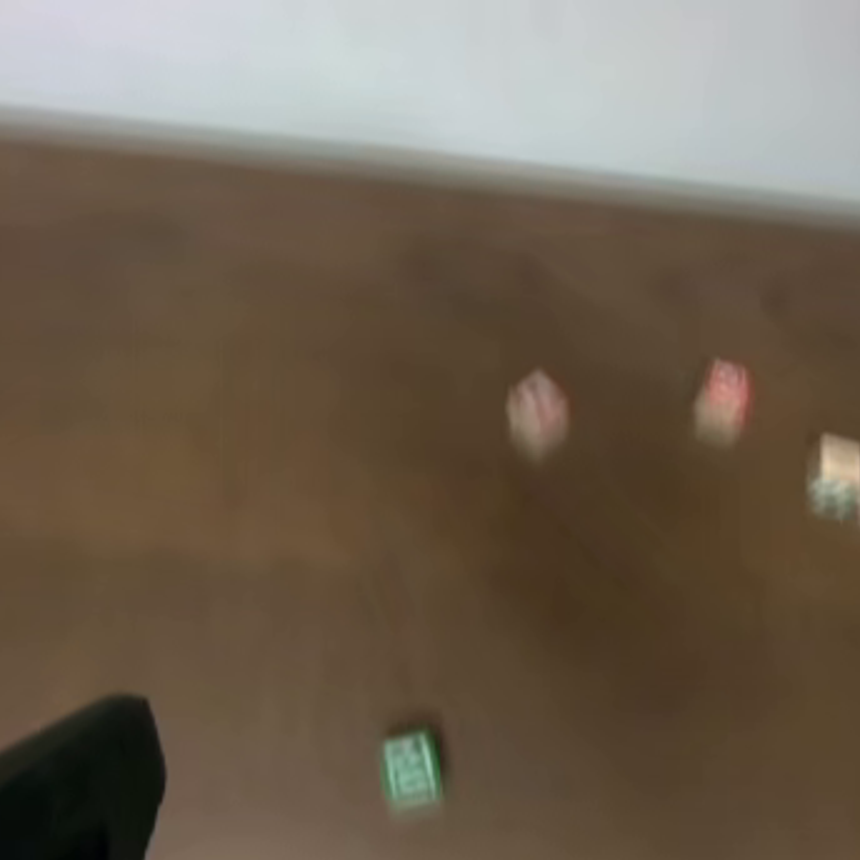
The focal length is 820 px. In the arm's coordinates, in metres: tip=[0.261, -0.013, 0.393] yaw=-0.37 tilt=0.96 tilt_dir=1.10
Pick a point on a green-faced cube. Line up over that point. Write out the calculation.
Green-faced cube: at (411, 766)
Where the gripper would land: (421, 858)
Gap right in the picture ≈ -0.009 m
Gap up in the picture ≈ 0.045 m
Picture right, in the arm's axes = (cos(yaw), sin(yaw)) = (cos(-0.37), sin(-0.37)) = (0.932, -0.362)
Picture up, in the arm's axes = (-sin(yaw), cos(yaw)) = (0.362, 0.932)
Move = gap right · picture right + gap up · picture up = -0.009 · (0.932, -0.362) + 0.045 · (0.362, 0.932) = (0.008, 0.045) m
Goal = tip + move = (0.261, -0.013) + (0.008, 0.045) = (0.269, 0.032) m
Distance to move = √(0.008² + 0.045²) = 0.046 m
Lined up already (within 0.02 m)? 0.046 ≥ 0.02, so no
